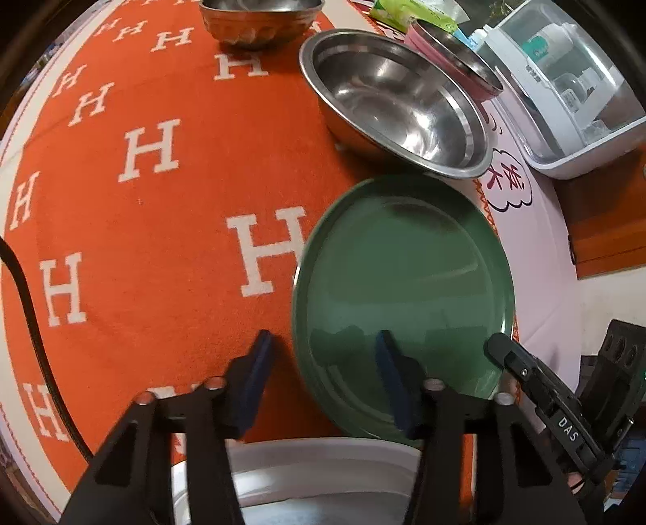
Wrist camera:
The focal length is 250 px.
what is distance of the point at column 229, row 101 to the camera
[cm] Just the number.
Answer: 14.0
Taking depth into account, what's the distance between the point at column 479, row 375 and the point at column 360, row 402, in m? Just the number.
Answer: 0.100
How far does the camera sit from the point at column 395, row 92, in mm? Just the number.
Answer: 166
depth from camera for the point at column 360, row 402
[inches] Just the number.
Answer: 5.1
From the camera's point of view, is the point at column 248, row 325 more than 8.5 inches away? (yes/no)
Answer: no
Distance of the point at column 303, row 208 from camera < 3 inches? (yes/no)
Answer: no
